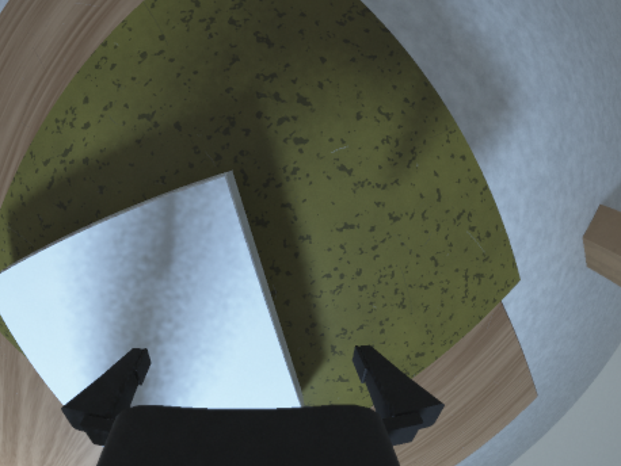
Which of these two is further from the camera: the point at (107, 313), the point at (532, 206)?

Between the point at (532, 206) and the point at (107, 313), the one that lies farther from the camera is the point at (532, 206).

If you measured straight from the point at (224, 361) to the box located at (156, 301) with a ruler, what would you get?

Taking depth into account, the point at (224, 361) and the box located at (156, 301) are 5.5cm apart.

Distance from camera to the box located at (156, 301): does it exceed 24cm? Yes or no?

no

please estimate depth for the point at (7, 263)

The scene depth at the point at (7, 263) is 13.8cm.

